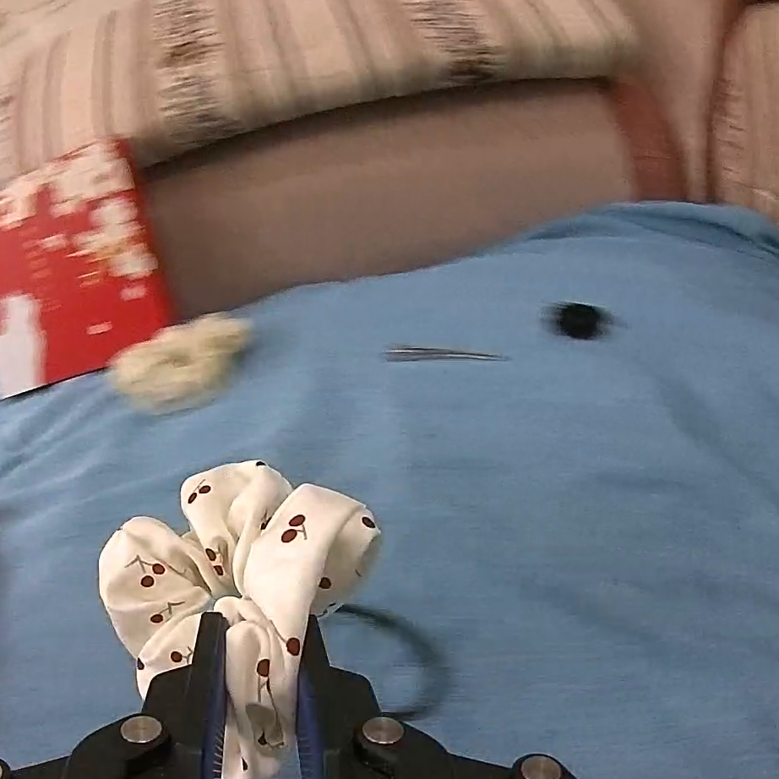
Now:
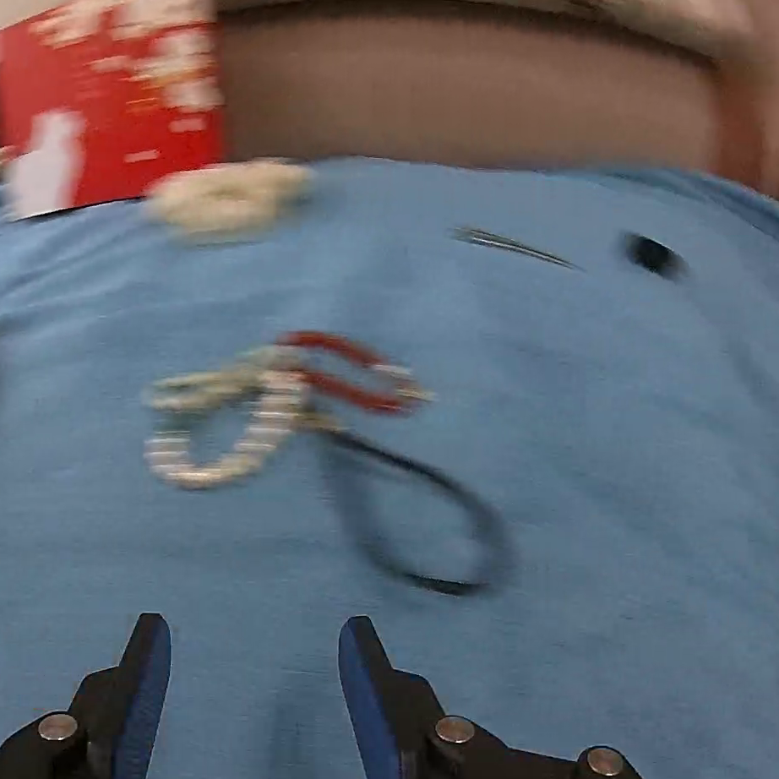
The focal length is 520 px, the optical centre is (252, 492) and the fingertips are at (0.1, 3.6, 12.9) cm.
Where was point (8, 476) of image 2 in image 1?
[18, 657]
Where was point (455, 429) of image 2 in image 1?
[392, 566]
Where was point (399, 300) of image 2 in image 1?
[336, 443]
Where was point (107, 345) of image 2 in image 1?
[88, 526]
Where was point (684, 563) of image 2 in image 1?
[633, 640]
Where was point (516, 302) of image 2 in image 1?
[447, 415]
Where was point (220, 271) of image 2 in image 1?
[179, 440]
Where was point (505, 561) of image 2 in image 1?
[447, 681]
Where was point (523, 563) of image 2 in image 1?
[465, 679]
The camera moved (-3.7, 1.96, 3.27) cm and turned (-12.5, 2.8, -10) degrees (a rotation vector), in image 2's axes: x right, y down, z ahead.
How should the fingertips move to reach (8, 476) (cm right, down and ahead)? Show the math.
Match in image 1: (18, 657)
Lens distortion: too large to triangulate
Depth ≈ 25.7 cm
Right of the camera ≈ -13.1 cm
Down from the camera ≈ -0.8 cm
Offset = (right, down, depth) - fingertips = (-13.1, -0.8, 25.7) - (0.1, 3.6, 12.9) = (-13.2, -4.4, 12.8) cm
If I closed now, would that point be between the fingertips? no
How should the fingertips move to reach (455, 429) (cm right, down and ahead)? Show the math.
Match in image 1: (392, 566)
Lens distortion: too large to triangulate
Depth ≈ 22.2 cm
Right of the camera ≈ 9.2 cm
Down from the camera ≈ -2.8 cm
Offset = (right, down, depth) - fingertips = (9.2, -2.8, 22.2) - (0.1, 3.6, 12.9) = (9.1, -6.4, 9.3) cm
If I closed now, would that point be between the fingertips? no
